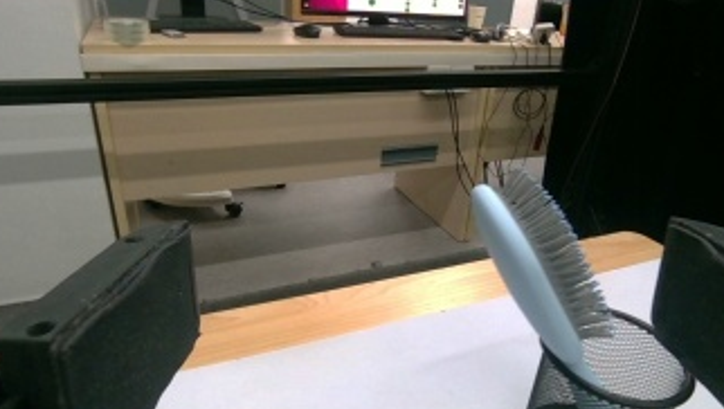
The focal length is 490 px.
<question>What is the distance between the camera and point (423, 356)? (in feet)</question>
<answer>1.4 feet</answer>
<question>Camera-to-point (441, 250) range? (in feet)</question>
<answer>6.0 feet</answer>
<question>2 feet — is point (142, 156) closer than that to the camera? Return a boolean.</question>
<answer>false</answer>
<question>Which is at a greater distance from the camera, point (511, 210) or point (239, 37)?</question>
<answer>point (239, 37)</answer>
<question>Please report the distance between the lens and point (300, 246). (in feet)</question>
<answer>5.9 feet</answer>
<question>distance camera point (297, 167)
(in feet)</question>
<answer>5.0 feet</answer>
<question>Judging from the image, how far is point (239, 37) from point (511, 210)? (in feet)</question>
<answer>4.3 feet</answer>
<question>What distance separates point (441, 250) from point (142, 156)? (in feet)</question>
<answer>3.5 feet</answer>
